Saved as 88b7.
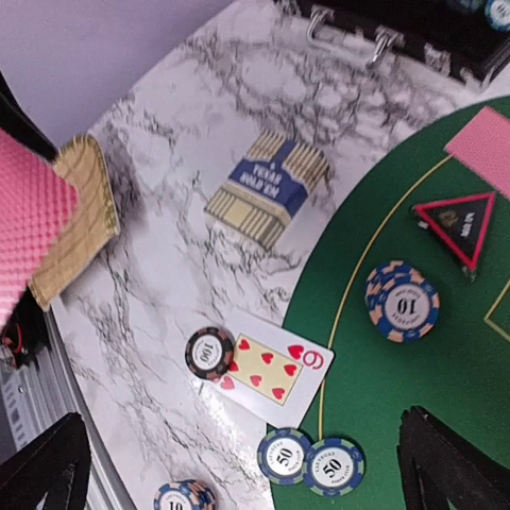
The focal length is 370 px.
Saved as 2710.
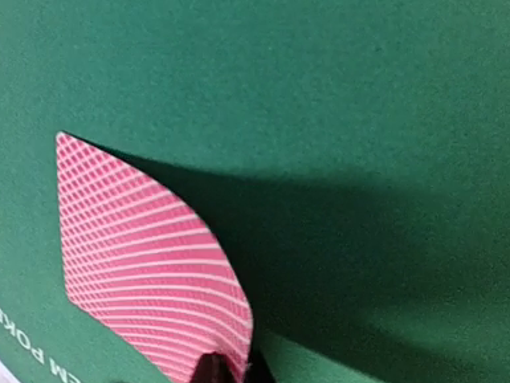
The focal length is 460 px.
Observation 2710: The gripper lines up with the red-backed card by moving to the left.
